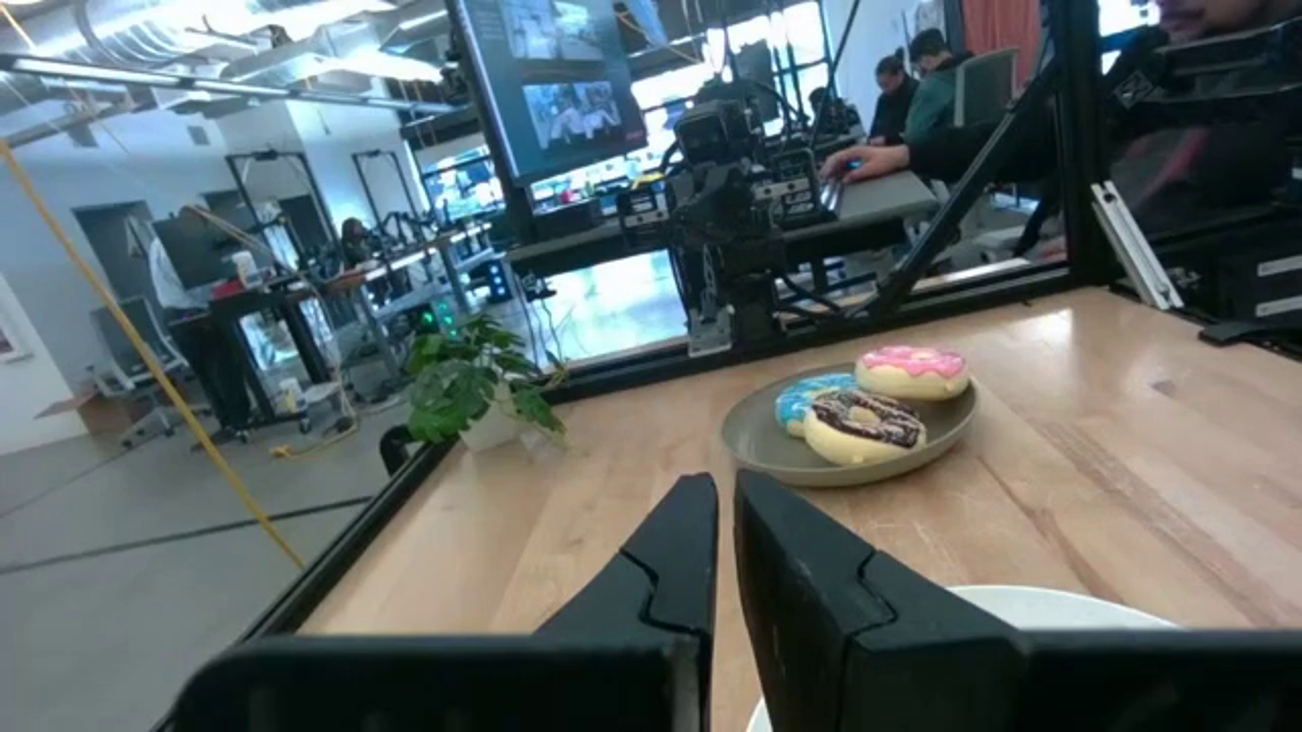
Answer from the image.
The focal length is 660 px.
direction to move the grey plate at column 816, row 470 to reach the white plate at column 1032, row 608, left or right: right
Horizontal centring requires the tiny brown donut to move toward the left.
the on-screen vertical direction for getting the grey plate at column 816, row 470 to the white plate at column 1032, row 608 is down
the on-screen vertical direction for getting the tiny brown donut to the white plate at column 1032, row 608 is down
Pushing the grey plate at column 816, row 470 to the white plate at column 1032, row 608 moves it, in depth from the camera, closer
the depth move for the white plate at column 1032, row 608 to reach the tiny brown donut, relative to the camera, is farther
